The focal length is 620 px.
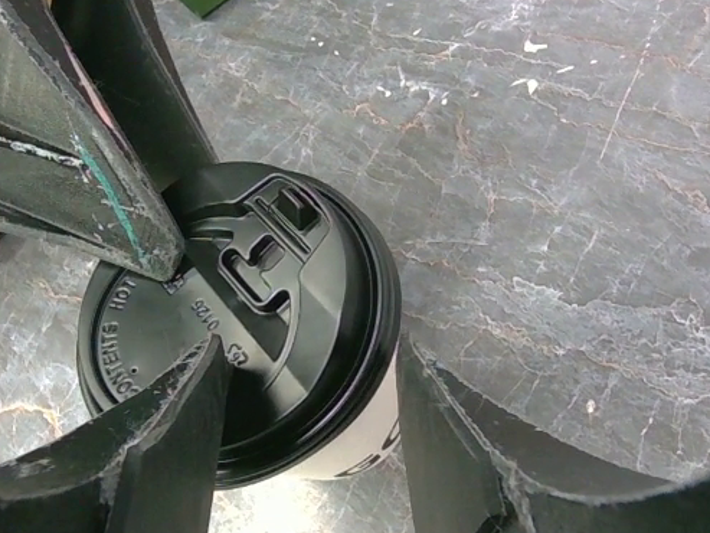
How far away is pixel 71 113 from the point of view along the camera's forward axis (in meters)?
0.15

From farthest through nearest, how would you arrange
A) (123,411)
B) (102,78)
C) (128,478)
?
(102,78)
(123,411)
(128,478)

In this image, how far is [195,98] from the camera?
1.215 ft

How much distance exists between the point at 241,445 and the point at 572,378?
15.1 centimetres

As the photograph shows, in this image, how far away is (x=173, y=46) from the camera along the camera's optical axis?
398mm

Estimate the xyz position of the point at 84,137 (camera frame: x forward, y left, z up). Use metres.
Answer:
(0.151, 0.067, 0.032)

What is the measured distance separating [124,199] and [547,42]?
0.24 metres

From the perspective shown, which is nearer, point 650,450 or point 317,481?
point 650,450

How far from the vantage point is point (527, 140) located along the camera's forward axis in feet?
0.98

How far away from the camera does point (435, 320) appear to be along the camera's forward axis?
0.884ft

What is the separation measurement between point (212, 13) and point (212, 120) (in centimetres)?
9.1

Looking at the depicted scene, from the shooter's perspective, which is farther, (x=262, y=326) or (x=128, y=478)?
(x=262, y=326)

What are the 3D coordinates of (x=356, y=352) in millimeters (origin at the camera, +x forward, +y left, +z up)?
(146, 0, -20)

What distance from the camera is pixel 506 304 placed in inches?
10.42

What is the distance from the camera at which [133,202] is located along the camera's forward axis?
158mm

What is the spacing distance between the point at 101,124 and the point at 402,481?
0.17m

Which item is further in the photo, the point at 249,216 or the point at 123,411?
the point at 249,216

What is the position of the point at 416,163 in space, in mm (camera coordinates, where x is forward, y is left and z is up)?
(309, -30, 50)

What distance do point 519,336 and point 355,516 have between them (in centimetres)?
9.7

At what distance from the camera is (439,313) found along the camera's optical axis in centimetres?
27.0

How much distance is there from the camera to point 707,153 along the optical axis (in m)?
0.27

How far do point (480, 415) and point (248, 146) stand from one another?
10.72 inches

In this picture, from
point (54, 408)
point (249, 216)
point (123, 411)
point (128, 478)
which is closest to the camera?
point (128, 478)
